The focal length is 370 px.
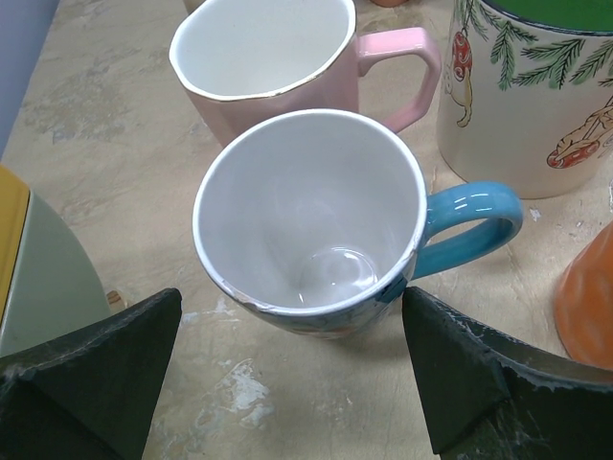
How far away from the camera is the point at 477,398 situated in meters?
0.083

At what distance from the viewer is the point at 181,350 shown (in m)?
0.221

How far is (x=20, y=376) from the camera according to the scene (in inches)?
2.60

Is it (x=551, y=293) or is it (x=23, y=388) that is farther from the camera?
(x=551, y=293)

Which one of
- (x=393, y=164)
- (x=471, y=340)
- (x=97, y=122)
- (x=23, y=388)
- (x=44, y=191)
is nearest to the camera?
(x=23, y=388)

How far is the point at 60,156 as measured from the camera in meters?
0.320

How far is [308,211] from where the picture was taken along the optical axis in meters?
0.173

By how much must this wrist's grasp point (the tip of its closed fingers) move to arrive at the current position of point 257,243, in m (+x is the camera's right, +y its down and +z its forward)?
(-0.015, -0.020, 0.010)

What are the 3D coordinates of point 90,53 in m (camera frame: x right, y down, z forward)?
(-0.230, -0.188, 0.384)

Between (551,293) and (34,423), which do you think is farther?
(551,293)

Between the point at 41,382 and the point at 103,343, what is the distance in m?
0.021

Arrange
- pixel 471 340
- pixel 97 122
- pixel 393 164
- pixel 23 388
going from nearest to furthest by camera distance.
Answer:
pixel 23 388 < pixel 471 340 < pixel 393 164 < pixel 97 122

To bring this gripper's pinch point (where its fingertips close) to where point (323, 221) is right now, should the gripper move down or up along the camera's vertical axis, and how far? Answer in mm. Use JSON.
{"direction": "up", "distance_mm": 30}

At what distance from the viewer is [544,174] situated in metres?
0.197

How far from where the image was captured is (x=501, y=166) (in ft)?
0.660

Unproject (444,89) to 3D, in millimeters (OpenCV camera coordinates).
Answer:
(75, -81, 208)

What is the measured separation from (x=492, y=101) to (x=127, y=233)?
0.246 metres

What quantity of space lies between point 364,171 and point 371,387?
11.4 centimetres

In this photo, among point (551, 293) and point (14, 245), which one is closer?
point (14, 245)

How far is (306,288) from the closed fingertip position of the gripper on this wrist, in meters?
0.042

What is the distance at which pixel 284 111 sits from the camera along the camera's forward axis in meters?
0.149

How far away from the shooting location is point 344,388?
195 millimetres

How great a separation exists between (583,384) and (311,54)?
0.188 m

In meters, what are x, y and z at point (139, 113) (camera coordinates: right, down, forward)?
(-0.151, -0.105, 0.325)

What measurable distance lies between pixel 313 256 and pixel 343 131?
75 mm

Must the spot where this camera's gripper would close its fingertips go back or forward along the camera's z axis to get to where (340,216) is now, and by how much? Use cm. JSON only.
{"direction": "forward", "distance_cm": 2.9}

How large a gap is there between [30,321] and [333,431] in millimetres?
146
